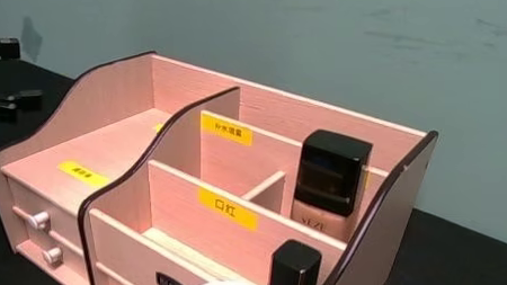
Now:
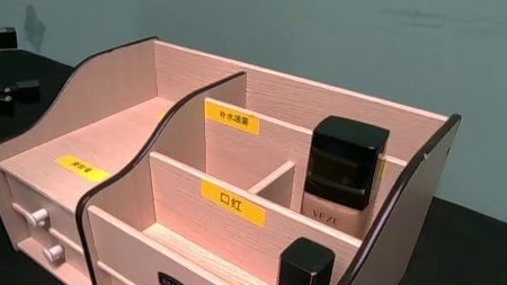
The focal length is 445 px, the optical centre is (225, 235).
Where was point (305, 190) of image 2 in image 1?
[295, 198]
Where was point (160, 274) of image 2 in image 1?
[158, 274]
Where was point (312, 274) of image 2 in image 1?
[301, 271]
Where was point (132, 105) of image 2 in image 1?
[130, 115]
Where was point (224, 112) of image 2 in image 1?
[219, 124]
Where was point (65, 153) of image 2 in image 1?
[67, 159]
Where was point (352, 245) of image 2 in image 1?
[337, 247]
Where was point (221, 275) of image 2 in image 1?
[216, 275]
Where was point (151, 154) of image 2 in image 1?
[150, 162]
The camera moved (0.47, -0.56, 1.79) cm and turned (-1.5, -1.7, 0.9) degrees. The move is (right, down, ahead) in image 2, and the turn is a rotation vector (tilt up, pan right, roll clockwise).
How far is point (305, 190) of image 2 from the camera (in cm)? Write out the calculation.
Same point in image 1: (295, 198)
Lens distortion: small
Without the rotation = (295, 198) rotated by (1.5, 1.7, -0.9) degrees = (308, 185)
Parallax in y = 185 − 190 = -5 px, too small to triangulate
Estimated depth ≈ 26.5 cm
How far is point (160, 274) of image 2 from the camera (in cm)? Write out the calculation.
Same point in image 1: (158, 274)
Lens distortion: small
Without the rotation = (158, 274) rotated by (1.5, 1.7, -0.9) degrees = (172, 263)
Parallax in x = 172 − 160 = 12 px
Pixels from centre = 172 − 225 = -53 px
Depth = (focal length × move right − pixels from centre × move ahead) / parallax = (445 × 0.47 − (-53) × 1.79) / 12 = (209.15 − (-94.87)) / 12 = 304.02 / 12 = 25.3 cm
